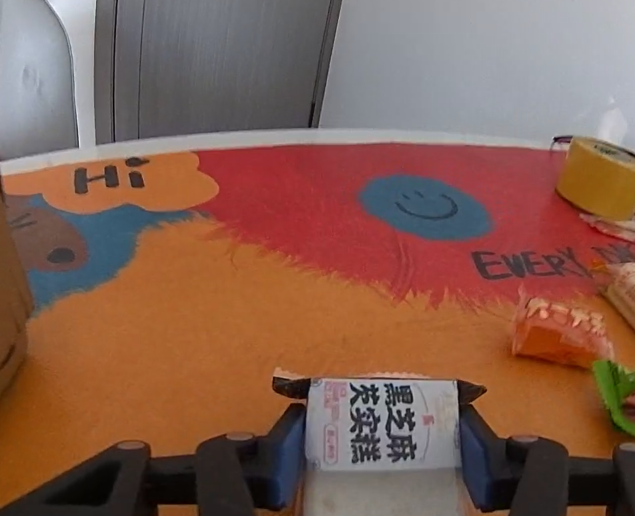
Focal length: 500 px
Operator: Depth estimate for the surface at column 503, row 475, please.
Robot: Close to 94 millimetres.
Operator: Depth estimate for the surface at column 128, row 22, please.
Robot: Close to 1487 millimetres.
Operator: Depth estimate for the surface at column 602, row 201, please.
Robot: Close to 373 millimetres.
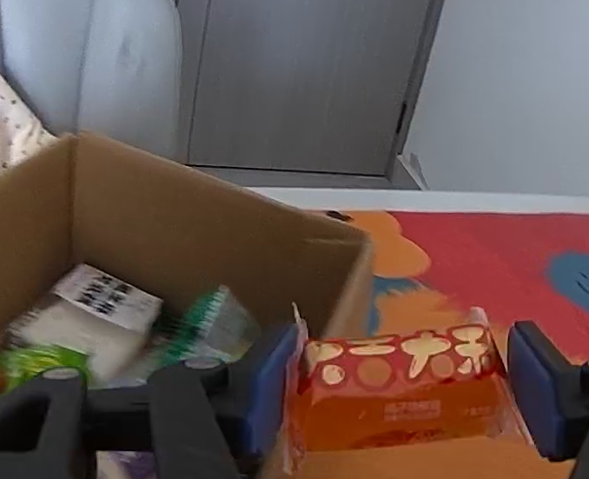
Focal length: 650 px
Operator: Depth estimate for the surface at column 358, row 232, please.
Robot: Close to 274 millimetres.
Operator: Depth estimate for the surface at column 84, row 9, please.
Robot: Close to 806 millimetres.
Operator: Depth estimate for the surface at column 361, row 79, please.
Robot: Close to 2017 millimetres.
